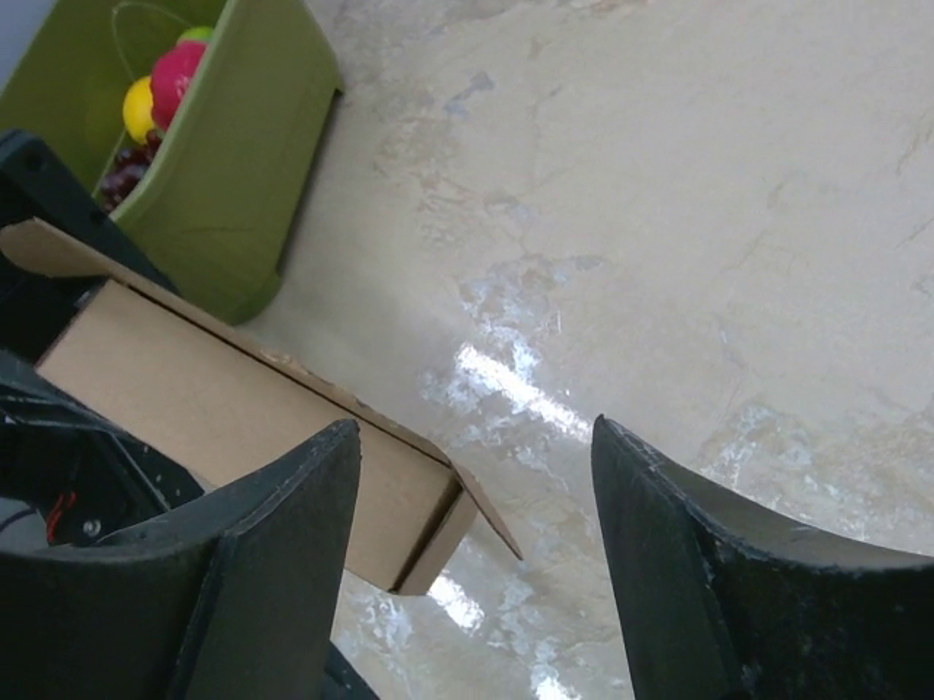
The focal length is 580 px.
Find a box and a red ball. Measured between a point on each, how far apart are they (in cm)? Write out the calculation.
Box: pixel (222, 404), depth ≈ 22.3 cm
Red ball: pixel (172, 72), depth ≈ 48.3 cm
Difference in the image plane ≈ 30.8 cm
Depth difference = 48.3 − 22.3 = 26.0 cm
Straight-line distance = √(difference in the image plane² + depth difference²) = √(30.8² + 26.0²) = 40.3 cm
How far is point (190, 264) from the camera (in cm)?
45.1
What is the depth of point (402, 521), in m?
0.206
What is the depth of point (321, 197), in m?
0.574
